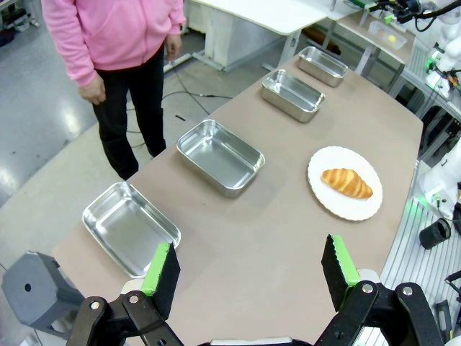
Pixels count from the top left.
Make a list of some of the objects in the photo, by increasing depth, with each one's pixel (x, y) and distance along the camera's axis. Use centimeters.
1. rectangular metal tray: [124, 223]; 51.7 cm
2. white plate: [348, 208]; 59.9 cm
3. croissant: [346, 182]; 60.6 cm
4. rectangular metal tray: [228, 163]; 62.5 cm
5. black cup: [439, 231]; 66.5 cm
6. gray plastic stool: [34, 287]; 74.8 cm
7. rectangular metal tray: [285, 91]; 81.2 cm
8. rectangular metal tray: [325, 68]; 92.7 cm
9. white desk: [287, 18]; 121.1 cm
10. clear plastic container: [381, 30]; 142.5 cm

